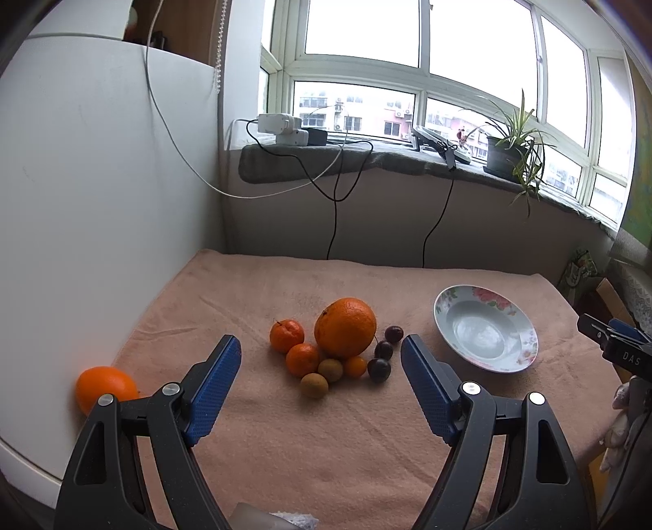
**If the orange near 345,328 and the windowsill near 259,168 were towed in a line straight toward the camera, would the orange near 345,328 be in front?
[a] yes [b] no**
a

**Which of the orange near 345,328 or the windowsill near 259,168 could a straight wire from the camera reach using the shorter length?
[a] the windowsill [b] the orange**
b

